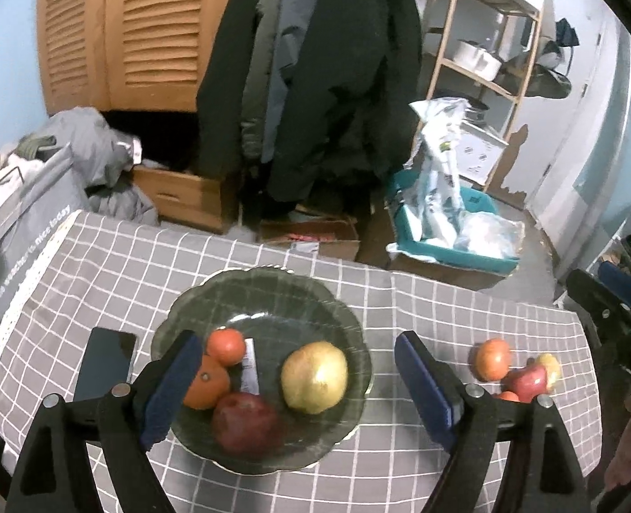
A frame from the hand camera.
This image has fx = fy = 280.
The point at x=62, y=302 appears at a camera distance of 276mm.
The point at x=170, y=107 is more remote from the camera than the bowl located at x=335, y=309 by 236mm.
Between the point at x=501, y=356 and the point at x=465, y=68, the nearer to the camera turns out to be the point at x=501, y=356.
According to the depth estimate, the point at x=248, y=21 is 376mm from the camera.
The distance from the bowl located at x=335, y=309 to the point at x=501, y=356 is 265mm.
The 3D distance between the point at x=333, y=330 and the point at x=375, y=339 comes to 61mm.
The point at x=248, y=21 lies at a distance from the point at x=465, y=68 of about 618mm.
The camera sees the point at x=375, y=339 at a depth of 347mm.
